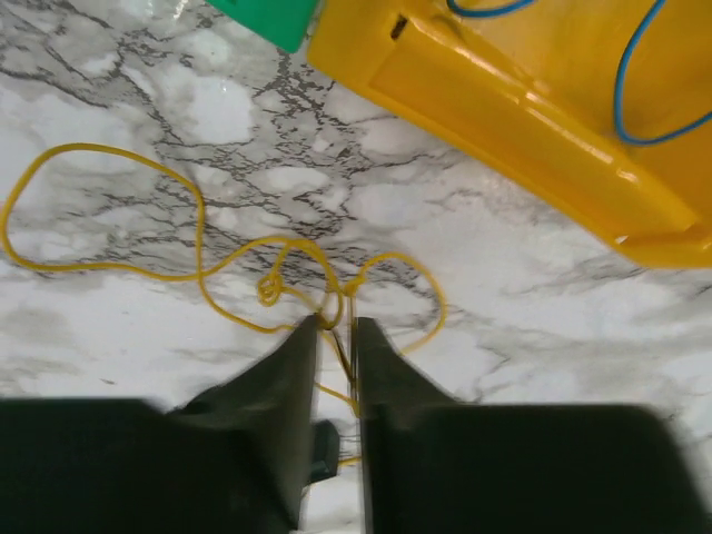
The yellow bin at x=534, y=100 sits 9.3 centimeters from the camera.
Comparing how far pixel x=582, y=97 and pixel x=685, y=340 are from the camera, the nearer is pixel x=582, y=97.
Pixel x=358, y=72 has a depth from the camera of 9.6 centimeters.
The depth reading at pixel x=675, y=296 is 17.8 centimeters.
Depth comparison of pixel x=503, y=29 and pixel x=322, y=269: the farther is pixel x=322, y=269.
